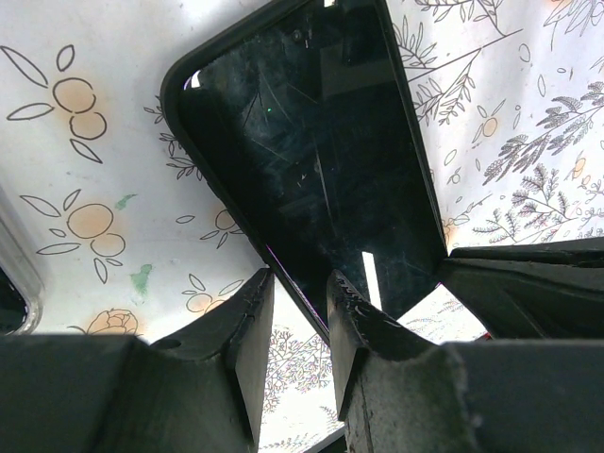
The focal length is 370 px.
In this image, the depth of the spot at (208, 186) is roughly 0.125 metres.
The straight-line distance between the spot at (144, 220) and the spot at (208, 186) is 0.023 metres.
The z-distance from the camera to the spot at (474, 35) is 0.147 metres.
Straight-line distance, the spot at (474, 35) to the spot at (273, 252): 0.118 metres.
